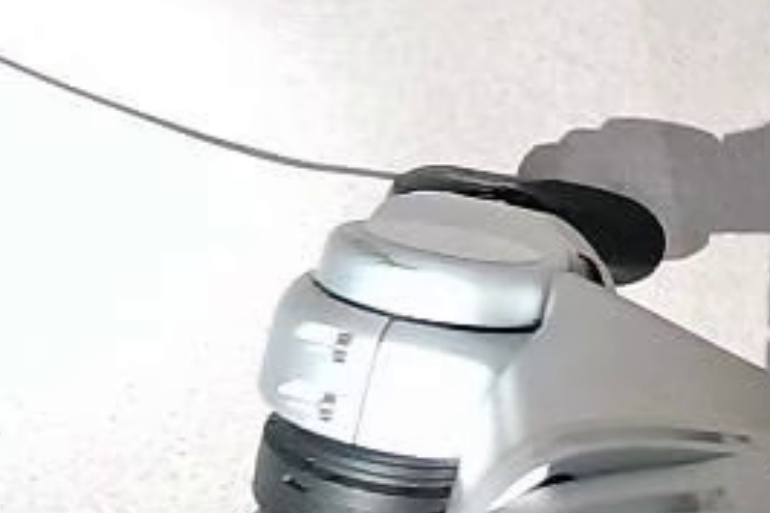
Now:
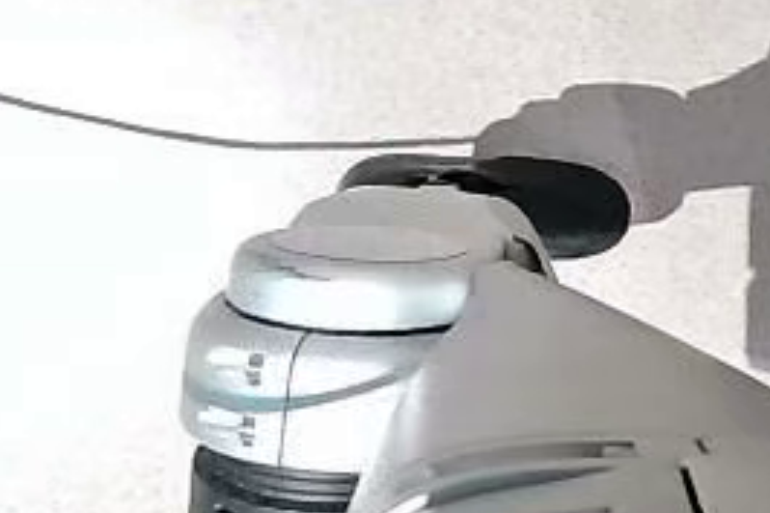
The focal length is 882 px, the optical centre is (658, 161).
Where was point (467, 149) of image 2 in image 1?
[511, 169]
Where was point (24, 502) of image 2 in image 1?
[47, 472]
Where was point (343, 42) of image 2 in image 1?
[409, 54]
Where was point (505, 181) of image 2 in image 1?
[550, 203]
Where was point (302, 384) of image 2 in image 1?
[384, 366]
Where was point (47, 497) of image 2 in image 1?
[70, 468]
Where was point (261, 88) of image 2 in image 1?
[327, 90]
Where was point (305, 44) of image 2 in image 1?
[374, 53]
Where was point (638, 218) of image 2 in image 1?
[671, 253]
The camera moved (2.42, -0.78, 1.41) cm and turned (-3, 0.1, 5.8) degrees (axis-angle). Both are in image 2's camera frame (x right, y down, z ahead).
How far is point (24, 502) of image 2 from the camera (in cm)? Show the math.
Match in image 1: (47, 472)
Lens distortion: too large to triangulate
Depth by eye ≈ 47.9 cm
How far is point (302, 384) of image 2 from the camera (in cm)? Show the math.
Match in image 1: (384, 366)
Lens distortion: small
Corrected for the turn = (384, 366) rotated by (3, -0.1, -5.8) degrees = (405, 344)
Parallax in x = 405 - 302 = 103 px
Pixels from centre = 405 - 658 = -253 px
Depth = (focal length · move right - pixels from centre · move ahead) / parallax = (882 · 2.42 - (-253) · 1.41) / 103 = (2134.44 - (-356.73)) / 103 = 2491.17 / 103 = 24.2 cm
